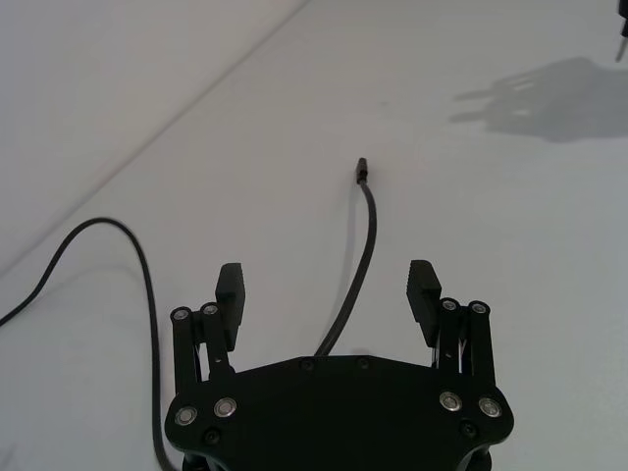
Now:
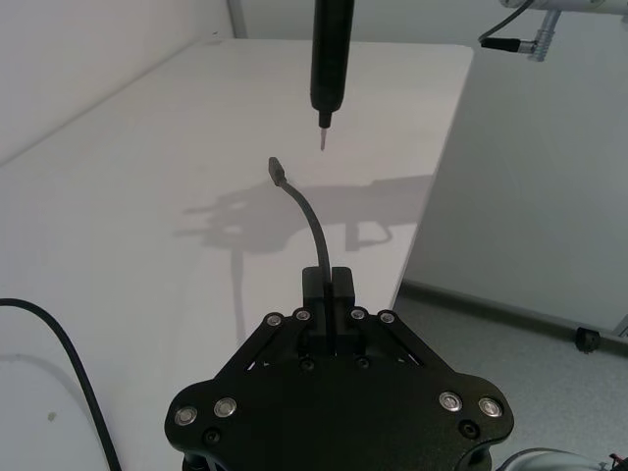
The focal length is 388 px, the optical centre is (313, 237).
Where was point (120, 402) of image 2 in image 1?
hidden
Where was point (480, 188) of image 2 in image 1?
out of view
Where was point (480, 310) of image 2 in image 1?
out of view
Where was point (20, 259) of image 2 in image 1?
[200, 208]
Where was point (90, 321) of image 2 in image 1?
[276, 274]
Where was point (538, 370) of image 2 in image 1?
out of view
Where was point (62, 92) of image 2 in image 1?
[217, 37]
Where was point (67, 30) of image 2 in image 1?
out of view
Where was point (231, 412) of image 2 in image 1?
on the gripper
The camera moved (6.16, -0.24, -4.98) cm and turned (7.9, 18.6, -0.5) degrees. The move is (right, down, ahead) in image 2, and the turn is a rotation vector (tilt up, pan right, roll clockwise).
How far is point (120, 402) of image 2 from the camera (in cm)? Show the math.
Same point in image 1: hidden, so can't triangulate
Estimated depth ≈ 25.0 cm
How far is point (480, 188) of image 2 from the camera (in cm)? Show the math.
Same point in image 1: out of view, so can't triangulate
Estimated depth ≈ 86.4 cm
